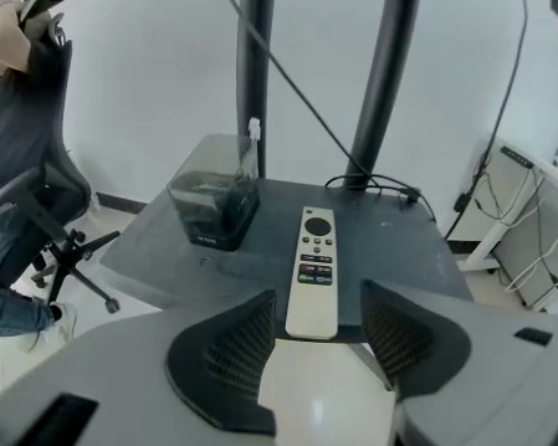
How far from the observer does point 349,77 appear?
475mm

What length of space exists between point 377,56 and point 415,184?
0.750m

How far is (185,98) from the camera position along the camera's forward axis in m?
0.612

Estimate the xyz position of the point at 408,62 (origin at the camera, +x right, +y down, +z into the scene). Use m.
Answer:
(0.407, -0.524, 0.382)

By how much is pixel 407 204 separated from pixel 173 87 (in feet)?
2.812

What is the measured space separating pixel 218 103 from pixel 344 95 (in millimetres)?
468

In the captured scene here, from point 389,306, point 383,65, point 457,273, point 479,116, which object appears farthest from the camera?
point 479,116

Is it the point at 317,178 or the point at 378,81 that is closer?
the point at 378,81

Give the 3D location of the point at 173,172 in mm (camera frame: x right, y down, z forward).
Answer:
(-543, -242, 895)

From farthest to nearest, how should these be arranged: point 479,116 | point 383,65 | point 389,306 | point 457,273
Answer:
point 479,116 → point 383,65 → point 457,273 → point 389,306

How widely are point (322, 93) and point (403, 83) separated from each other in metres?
0.293

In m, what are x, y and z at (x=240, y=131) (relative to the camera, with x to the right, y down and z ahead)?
(-0.072, -0.158, 0.306)

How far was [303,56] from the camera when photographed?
45.7 cm

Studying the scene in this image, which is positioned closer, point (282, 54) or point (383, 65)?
point (383, 65)

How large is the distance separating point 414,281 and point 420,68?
0.711 meters

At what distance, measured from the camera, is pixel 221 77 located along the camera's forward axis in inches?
21.37

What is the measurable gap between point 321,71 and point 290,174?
0.437m

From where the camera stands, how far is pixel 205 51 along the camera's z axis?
0.477 meters

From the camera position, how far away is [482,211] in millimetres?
647

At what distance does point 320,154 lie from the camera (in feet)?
2.335

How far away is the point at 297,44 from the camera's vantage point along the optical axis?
16.98 inches

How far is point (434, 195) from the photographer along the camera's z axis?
745 mm

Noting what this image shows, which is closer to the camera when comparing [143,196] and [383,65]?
[383,65]
